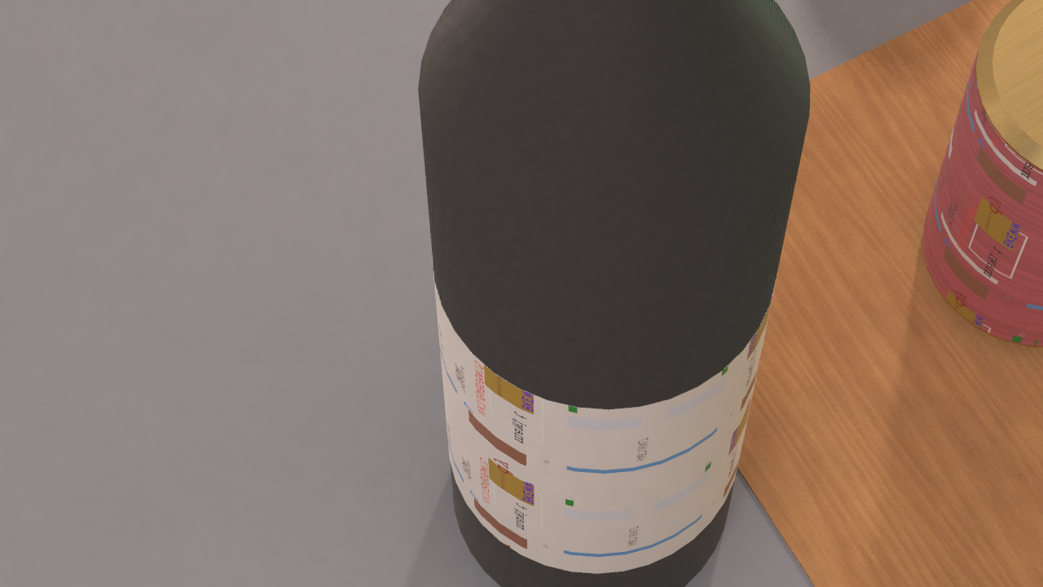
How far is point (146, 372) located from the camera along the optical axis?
728 mm

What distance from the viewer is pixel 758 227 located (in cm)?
49.6

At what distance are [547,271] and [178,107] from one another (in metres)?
0.315

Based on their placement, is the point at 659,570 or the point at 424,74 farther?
the point at 659,570

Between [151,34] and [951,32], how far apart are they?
28.2 cm

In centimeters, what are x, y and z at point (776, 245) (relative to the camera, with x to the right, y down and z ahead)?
(6.0, -1.1, 52.4)

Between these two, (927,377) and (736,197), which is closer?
(736,197)

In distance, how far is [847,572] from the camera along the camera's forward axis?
0.694 m

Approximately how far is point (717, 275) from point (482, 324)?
6.5 cm

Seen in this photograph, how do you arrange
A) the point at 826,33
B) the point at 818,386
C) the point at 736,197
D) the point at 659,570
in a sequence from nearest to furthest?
the point at 736,197
the point at 659,570
the point at 818,386
the point at 826,33

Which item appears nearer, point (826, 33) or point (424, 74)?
point (424, 74)

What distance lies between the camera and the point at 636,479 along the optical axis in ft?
1.941

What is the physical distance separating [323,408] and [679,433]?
0.594 ft

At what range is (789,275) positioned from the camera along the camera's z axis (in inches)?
29.21

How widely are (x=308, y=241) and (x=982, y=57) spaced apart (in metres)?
0.234

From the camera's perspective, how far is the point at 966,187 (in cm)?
68.0

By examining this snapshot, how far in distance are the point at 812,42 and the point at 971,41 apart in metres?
0.056

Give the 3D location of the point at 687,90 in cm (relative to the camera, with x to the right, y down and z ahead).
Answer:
(3.4, -4.2, 46.1)

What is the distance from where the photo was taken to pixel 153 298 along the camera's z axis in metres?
0.740

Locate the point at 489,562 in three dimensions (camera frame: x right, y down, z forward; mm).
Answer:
(-10, 82, 683)

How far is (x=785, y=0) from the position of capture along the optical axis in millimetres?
794

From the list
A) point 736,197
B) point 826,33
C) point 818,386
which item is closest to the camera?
point 736,197

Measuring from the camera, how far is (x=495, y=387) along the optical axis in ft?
1.843
